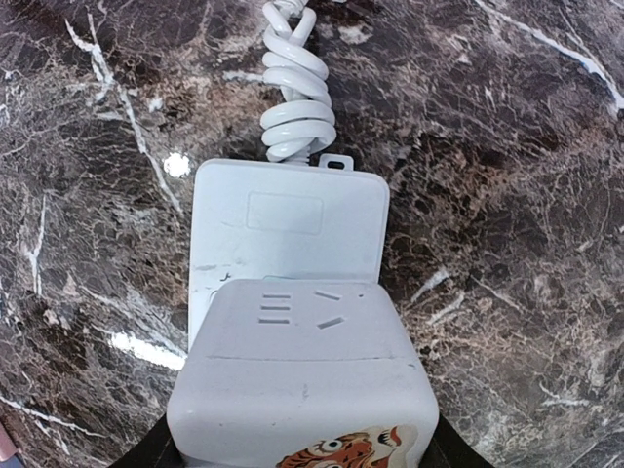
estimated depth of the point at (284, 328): 8.2 cm
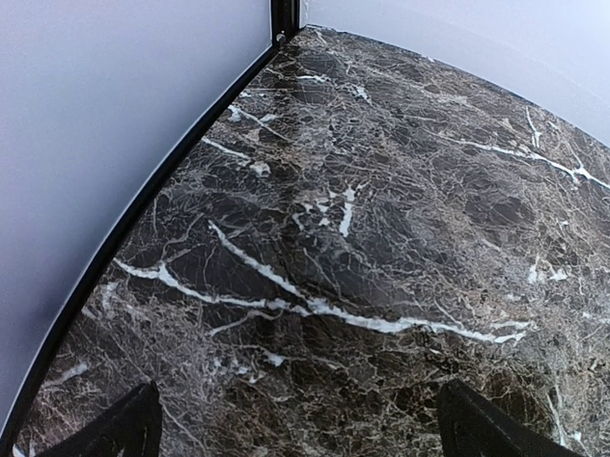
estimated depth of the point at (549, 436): 14.6 cm
